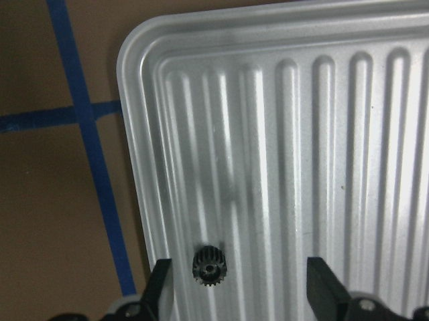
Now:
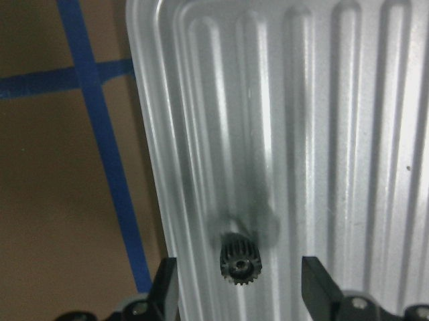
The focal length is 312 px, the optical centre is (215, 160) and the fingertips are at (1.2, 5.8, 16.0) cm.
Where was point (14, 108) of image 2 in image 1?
[21, 138]
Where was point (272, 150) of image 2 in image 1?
[234, 173]
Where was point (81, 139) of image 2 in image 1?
[77, 164]
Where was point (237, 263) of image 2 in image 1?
[207, 267]
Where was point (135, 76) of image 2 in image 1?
[122, 115]
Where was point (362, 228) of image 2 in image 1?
[310, 237]
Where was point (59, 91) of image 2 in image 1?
[60, 125]
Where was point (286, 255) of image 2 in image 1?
[248, 260]
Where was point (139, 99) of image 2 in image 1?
[125, 133]
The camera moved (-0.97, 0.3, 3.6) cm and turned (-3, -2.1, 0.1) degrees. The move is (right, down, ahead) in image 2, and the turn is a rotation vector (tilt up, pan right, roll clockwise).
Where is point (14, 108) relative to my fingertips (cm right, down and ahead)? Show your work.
Same point in image 1: (21, 138)
Lens distortion: small
Without the rotation = (21, 138) rotated by (3, 2.1, -0.1) degrees = (36, 122)
Shift in x = 36 - 14 = 22 px
Pixels from centre = 36 - 215 = -179 px
Depth = (focal length * move right - pixels from centre * move ahead) / shift = (312 * (-0.97) - (-179) * 3.6) / 22 = (-302.64 - (-644.4)) / 22 = 341.76 / 22 = 15.5 cm
Right of the camera = (x - centre x) * depth / focal length = (14 - 215) * 15.5 / 312 = -10.0 cm
Down from the camera = (y - centre y) * depth / focal length = (108 - 160) * 15.5 / 312 = -2.6 cm
Offset = (right, down, depth) - fingertips = (-10.0, -2.6, 15.5) - (1.2, 5.8, 16.0) = (-11.2, -8.4, -0.5) cm
Is that point where the fingertips would close? no
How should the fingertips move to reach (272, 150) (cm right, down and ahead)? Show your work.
Same point in image 1: (234, 173)
Lens distortion: small
Without the rotation = (234, 173) rotated by (3, 2.1, -0.1) degrees = (245, 157)
Shift in x = 245 - 272 = -27 px
Pixels from centre = 245 - 215 = 30 px
Depth = (focal length * move right - pixels from centre * move ahead) / shift = (312 * (-0.97) - 30 * 3.6) / (-27) = (-302.64 - 108) / (-27) = -410.64 / (-27) = 15.2 cm
Right of the camera = (x - centre x) * depth / focal length = (272 - 215) * 15.2 / 312 = 2.8 cm
Down from the camera = (y - centre y) * depth / focal length = (150 - 160) * 15.2 / 312 = -0.5 cm
Offset = (right, down, depth) - fingertips = (2.8, -0.5, 15.2) - (1.2, 5.8, 16.0) = (1.6, -6.3, -0.8) cm
Is that point where the fingertips would close? no
